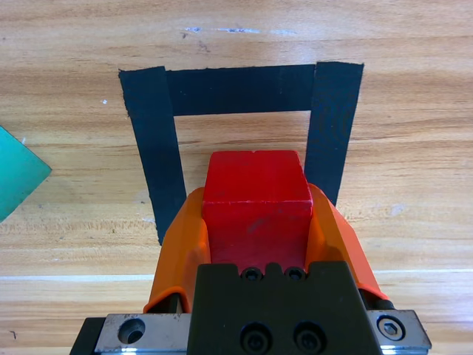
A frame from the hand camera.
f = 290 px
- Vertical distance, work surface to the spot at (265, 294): 8.4 centimeters
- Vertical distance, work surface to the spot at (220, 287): 8.1 centimeters
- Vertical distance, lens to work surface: 12.7 centimeters
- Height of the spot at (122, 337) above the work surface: 8.8 centimeters
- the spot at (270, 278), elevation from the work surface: 7.9 centimeters
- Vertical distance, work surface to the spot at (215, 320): 9.0 centimeters
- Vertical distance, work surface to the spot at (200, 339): 9.4 centimeters
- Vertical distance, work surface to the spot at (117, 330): 8.7 centimeters
